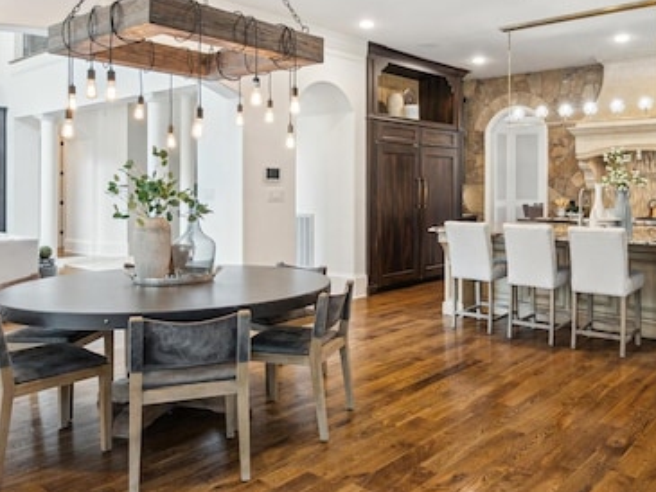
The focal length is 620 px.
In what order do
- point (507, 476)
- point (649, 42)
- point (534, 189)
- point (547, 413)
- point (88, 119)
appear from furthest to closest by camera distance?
point (88, 119), point (534, 189), point (649, 42), point (547, 413), point (507, 476)

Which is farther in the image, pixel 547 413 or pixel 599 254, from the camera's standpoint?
pixel 599 254

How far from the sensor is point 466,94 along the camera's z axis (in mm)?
8874

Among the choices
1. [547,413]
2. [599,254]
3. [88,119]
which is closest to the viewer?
[547,413]

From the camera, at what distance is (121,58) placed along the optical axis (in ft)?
11.4

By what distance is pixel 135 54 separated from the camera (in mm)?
3518

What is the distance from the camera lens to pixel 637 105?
6.86m

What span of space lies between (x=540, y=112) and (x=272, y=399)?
3768 millimetres

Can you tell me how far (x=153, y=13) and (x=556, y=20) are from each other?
14.2 feet

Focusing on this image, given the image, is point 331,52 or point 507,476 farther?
point 331,52

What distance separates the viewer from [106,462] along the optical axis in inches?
119

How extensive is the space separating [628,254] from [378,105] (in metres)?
3.46

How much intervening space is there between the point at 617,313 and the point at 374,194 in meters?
3.00

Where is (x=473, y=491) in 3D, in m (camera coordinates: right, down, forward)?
(0.61, 1.01, 2.64)

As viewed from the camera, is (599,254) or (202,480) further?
(599,254)

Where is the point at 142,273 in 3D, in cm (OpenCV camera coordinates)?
(-98, 14, 344)

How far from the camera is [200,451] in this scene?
312 centimetres

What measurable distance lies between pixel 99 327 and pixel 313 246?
16.0ft

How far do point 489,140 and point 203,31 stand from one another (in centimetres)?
657

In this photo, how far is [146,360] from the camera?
2694 mm

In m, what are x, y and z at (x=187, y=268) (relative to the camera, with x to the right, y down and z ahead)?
(-0.78, 0.12, 3.61)

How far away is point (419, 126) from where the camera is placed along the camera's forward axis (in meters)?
7.81

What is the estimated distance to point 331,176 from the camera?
7195 mm
